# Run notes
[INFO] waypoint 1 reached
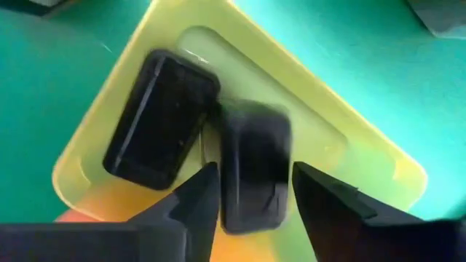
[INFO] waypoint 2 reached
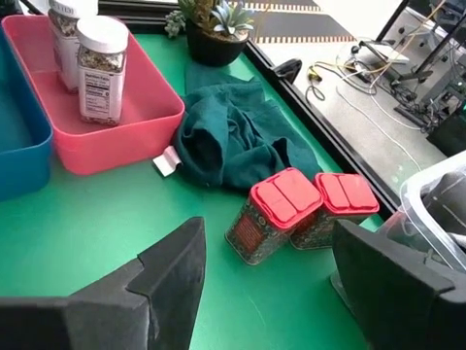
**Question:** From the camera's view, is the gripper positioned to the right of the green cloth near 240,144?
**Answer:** yep

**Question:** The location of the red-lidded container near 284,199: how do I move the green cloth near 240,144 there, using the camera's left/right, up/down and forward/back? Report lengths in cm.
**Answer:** 4.0 centimeters to the right; 5.8 centimeters down; 9.2 centimeters back

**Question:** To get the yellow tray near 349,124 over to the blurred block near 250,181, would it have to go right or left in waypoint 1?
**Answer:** left

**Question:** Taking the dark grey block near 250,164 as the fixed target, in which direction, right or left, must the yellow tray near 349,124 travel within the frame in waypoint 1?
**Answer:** left

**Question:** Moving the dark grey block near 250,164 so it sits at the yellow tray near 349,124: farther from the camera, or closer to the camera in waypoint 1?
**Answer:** farther

